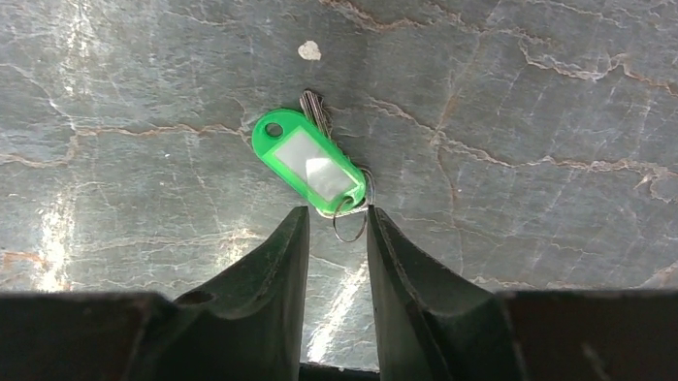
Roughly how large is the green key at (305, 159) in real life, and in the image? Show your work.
Actual size: about 4.9 cm
Endpoints: (261, 117), (355, 206)
Size in the image = sqrt((355 - 261)^2 + (206 - 117)^2) = 129 px
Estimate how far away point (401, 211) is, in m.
0.171
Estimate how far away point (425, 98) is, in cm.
14.6
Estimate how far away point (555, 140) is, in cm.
16.4
